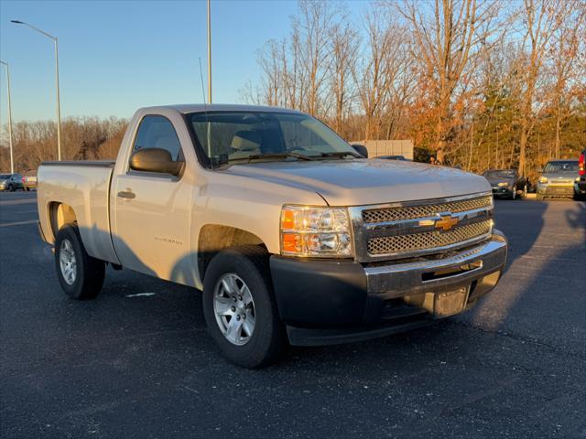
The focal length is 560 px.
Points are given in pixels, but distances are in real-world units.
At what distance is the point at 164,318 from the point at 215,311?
52.5 inches

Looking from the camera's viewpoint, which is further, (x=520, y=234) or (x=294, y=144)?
(x=520, y=234)

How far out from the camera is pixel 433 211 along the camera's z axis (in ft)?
12.3

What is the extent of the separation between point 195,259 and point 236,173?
78 cm

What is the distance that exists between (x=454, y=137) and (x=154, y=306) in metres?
24.9

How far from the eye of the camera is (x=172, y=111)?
491 cm

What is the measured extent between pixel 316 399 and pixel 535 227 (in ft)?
31.0

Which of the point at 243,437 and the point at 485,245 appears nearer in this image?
the point at 243,437

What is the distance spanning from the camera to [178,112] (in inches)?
192

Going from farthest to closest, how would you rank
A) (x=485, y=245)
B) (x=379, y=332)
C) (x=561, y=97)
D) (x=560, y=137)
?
1. (x=560, y=137)
2. (x=561, y=97)
3. (x=485, y=245)
4. (x=379, y=332)

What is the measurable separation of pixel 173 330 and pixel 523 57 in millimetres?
32327

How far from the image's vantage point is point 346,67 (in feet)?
115

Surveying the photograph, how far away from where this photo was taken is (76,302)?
598 cm

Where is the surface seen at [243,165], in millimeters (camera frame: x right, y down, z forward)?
(-384, -419, 4316)

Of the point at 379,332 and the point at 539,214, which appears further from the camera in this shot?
the point at 539,214

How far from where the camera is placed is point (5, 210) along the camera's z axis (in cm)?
1975

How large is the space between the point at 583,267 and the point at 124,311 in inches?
222

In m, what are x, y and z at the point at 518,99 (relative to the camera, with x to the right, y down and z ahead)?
(13.33, -7.11, 33.12)

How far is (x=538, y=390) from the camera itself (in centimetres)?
350

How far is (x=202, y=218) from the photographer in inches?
163

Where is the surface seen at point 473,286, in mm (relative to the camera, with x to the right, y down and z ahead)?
(1317, 490, 4086)

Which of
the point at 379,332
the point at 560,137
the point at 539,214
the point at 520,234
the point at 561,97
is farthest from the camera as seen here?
the point at 560,137

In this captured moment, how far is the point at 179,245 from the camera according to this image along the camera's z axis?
4.47 meters
